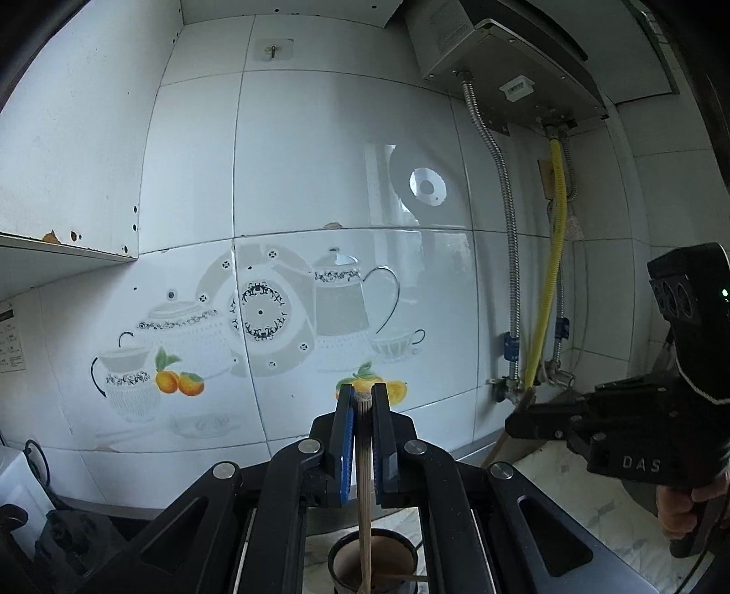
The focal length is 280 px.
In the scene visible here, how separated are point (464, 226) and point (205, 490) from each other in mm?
422

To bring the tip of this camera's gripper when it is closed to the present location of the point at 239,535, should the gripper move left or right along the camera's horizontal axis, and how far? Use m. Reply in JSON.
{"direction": "left", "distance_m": 0.034}

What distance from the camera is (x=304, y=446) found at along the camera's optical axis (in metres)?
0.08

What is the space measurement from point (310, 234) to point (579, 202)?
0.58 m

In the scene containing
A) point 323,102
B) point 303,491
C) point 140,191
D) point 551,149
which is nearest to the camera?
point 303,491

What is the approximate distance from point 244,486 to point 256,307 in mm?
258

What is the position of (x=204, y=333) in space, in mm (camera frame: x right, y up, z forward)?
(-183, -18, 281)

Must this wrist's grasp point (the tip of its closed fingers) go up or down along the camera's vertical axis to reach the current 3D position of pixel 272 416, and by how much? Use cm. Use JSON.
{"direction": "down", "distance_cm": 8.7}

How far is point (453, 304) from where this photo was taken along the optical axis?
39.2 cm

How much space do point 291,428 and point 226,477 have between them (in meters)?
0.29

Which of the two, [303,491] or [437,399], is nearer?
[303,491]

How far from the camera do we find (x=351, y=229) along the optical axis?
32.8cm

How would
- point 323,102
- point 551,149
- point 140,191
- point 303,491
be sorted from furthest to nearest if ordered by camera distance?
point 551,149
point 323,102
point 140,191
point 303,491

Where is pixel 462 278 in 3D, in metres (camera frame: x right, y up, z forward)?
(0.142, 0.058, 0.392)

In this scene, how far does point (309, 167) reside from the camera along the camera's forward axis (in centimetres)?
29.9

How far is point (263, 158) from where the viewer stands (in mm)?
279

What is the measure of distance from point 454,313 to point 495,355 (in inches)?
4.76

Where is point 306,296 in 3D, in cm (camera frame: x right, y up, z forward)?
(-6.8, 2.4, 31.9)

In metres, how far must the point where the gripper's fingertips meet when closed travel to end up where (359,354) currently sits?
0.22

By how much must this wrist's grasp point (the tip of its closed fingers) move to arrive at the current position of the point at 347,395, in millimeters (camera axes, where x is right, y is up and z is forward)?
(-7, 3, -18)

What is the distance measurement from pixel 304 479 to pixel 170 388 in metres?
0.30

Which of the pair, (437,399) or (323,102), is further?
(437,399)

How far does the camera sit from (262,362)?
309 millimetres

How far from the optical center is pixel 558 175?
33.2cm

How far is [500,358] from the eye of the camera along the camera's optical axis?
44.0 cm

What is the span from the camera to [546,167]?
0.44 metres
